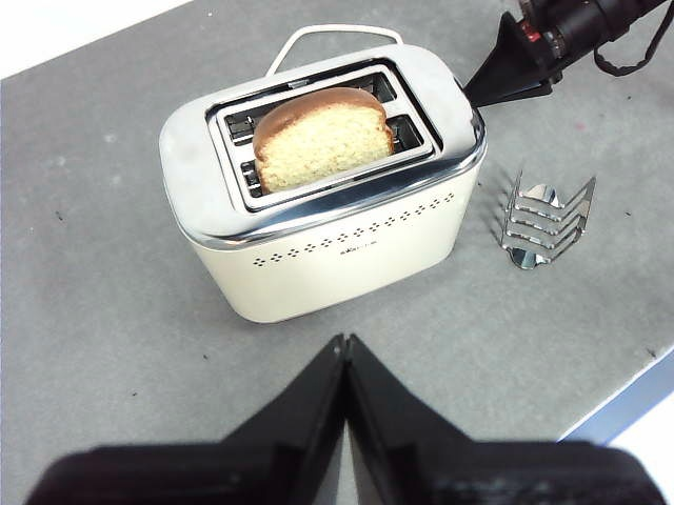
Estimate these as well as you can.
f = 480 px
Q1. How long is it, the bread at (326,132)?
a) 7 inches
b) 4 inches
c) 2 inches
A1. b)

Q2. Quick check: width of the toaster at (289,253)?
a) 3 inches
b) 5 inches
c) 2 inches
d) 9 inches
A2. d)

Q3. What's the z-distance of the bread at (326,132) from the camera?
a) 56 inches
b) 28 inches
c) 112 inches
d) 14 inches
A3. d)

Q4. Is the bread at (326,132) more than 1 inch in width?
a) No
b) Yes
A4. b)

